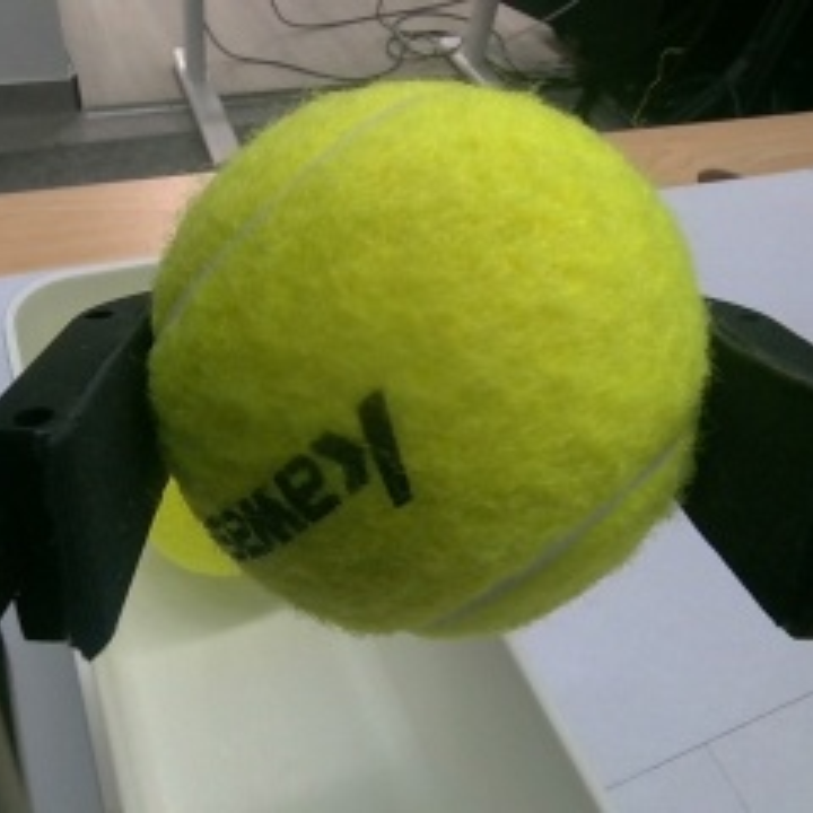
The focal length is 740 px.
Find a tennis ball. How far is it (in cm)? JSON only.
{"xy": [428, 360], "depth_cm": 7.5}
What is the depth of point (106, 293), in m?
0.244
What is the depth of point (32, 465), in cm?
7.4
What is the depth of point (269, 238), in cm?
7.8
